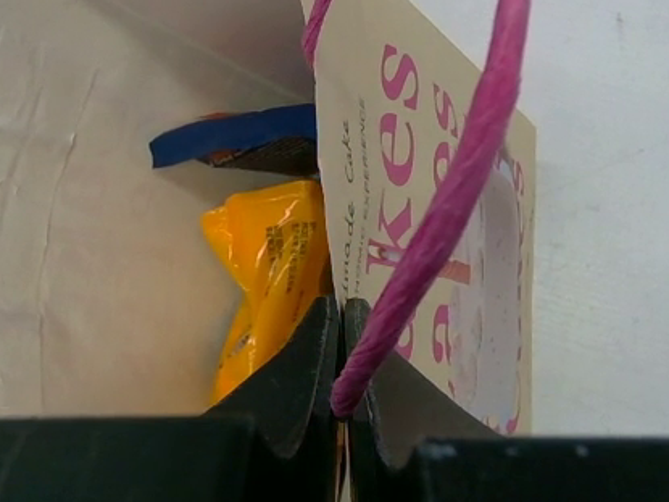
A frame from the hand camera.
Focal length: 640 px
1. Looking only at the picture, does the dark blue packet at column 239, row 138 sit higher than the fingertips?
Yes.
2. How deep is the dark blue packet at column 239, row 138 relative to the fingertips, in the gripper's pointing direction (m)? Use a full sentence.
Moving straight along its axis, the tool tip reaches the level of the dark blue packet at column 239, row 138 after 0.118 m.
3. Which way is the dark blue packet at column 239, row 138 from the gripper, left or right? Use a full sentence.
The dark blue packet at column 239, row 138 lies to the gripper's left.
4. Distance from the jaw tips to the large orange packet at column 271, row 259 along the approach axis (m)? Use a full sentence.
Ignoring sideways offset, the large orange packet at column 271, row 259 is ahead of the fingertips along the gripper's pointing direction by 0.083 m.
